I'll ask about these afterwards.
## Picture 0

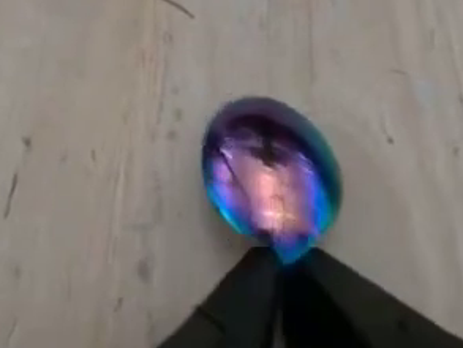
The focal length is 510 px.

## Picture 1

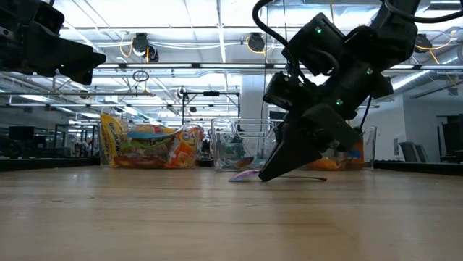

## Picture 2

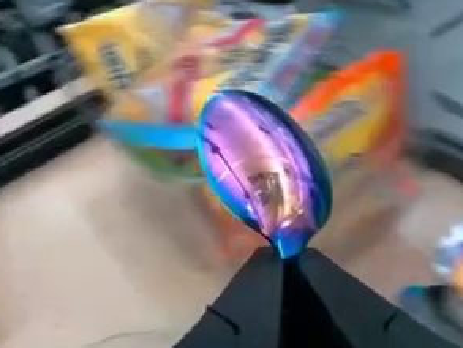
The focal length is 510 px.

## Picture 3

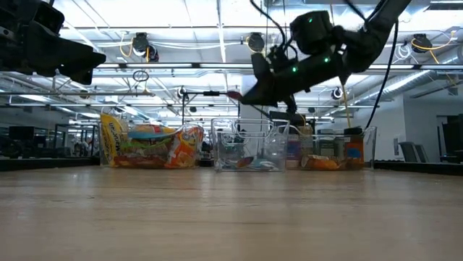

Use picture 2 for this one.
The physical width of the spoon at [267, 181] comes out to 26 millimetres.
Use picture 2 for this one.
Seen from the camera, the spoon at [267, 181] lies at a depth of 112 millimetres.
